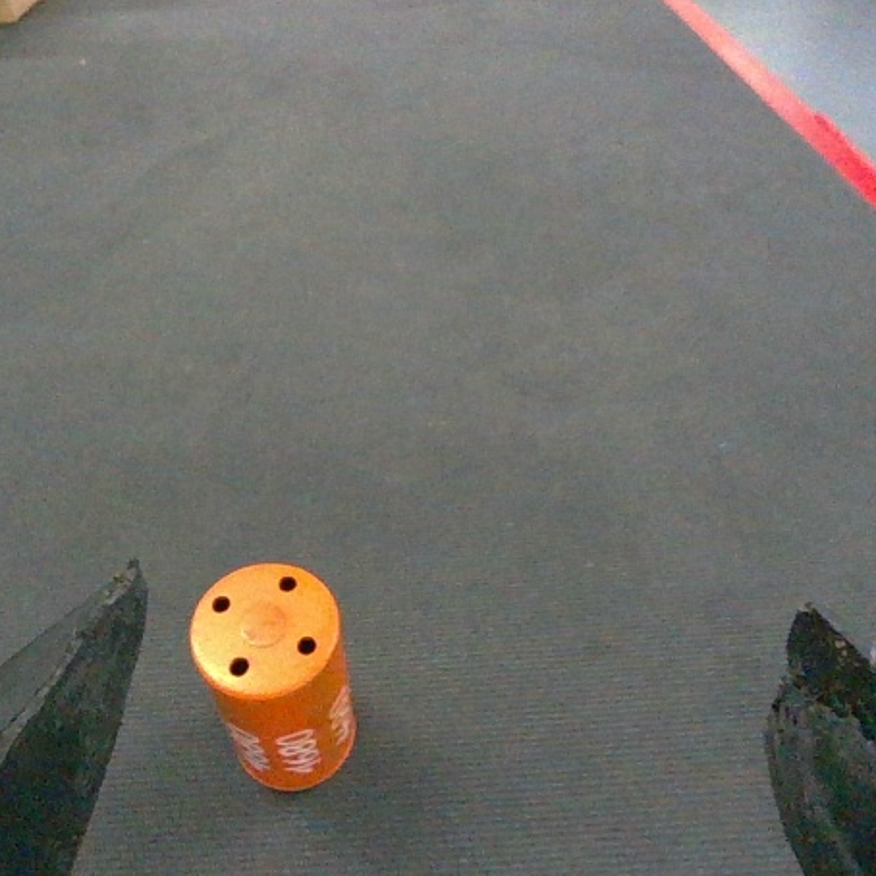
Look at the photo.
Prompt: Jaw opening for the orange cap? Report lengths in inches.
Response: 1.6 inches

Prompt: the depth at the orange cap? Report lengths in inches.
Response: 9.1 inches

